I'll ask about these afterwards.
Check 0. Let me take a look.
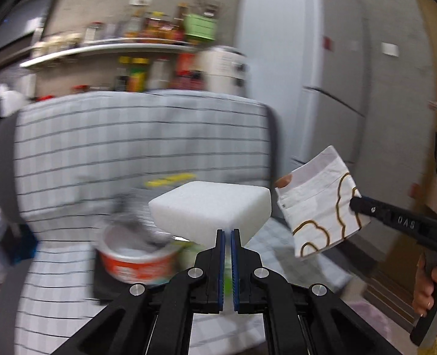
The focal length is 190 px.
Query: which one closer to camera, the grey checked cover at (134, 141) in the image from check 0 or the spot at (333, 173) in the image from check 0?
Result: The spot at (333, 173) in the image from check 0 is nearer the lens.
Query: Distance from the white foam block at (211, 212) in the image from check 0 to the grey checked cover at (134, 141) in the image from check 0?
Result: They're about 11.9 inches apart.
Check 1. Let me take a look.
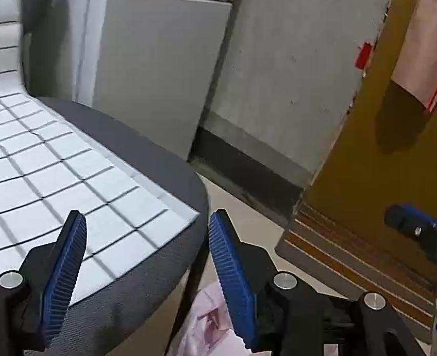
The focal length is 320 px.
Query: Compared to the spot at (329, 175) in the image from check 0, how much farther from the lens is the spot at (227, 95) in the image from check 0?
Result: Approximately 10.8 inches.
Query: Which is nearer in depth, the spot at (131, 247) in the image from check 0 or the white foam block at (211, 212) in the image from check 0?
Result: The white foam block at (211, 212) in the image from check 0 is in front.
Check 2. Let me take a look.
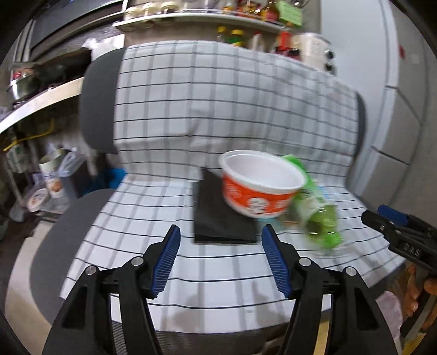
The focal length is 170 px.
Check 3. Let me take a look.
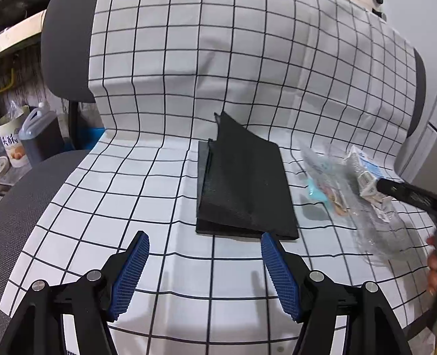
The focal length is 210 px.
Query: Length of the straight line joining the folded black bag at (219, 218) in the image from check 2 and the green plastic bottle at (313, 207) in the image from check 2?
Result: Best guess: 6.0 inches.
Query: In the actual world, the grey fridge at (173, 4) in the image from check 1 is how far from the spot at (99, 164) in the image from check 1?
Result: ~17.7 inches
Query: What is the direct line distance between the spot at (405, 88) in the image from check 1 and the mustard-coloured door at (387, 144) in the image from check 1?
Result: Around 8.7 inches.
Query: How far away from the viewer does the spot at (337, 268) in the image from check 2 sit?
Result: 8.1 inches.
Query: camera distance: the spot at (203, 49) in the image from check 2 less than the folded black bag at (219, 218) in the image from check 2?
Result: No
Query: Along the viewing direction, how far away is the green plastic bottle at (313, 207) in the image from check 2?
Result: Close to 9.5 inches.
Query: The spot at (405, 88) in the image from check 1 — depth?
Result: Depth: 25.5 inches.
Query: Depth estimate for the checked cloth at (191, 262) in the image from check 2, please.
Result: Close to 8.5 inches.
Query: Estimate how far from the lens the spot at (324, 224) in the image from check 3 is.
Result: The camera is 8.4 inches from the spot at (324, 224) in the image from check 3.
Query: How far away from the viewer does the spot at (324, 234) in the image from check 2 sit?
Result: Depth: 9.8 inches.
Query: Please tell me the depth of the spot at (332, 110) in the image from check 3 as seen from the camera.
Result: Roughly 12.8 inches.
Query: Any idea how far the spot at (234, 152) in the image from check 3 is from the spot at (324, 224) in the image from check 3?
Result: It's about 5.3 inches.
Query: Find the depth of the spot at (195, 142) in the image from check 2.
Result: About 13.7 inches from the camera.
